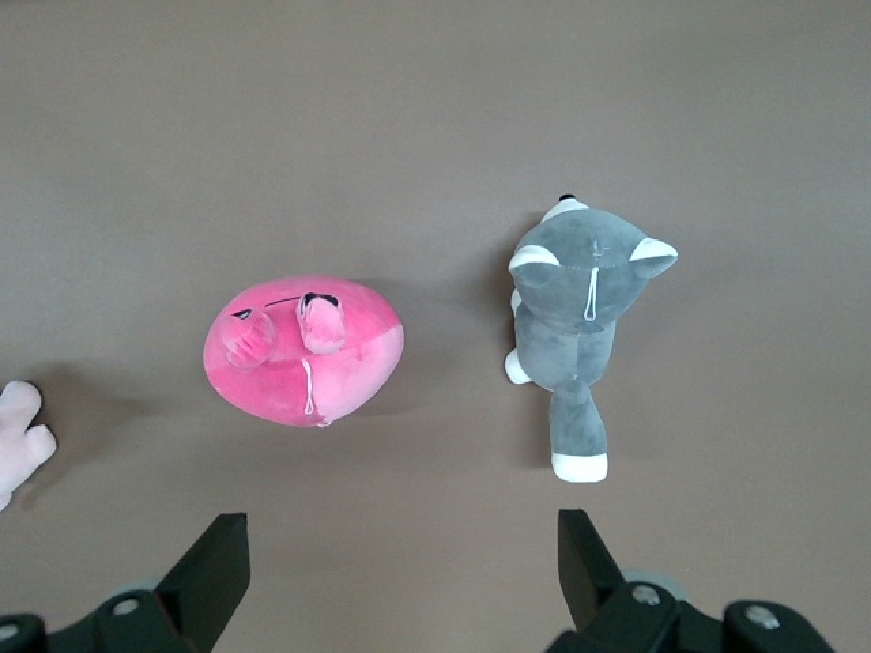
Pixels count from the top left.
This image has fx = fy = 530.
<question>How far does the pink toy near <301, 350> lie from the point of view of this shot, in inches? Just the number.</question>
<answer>17.5</answer>
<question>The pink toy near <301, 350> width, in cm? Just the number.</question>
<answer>18.0</answer>
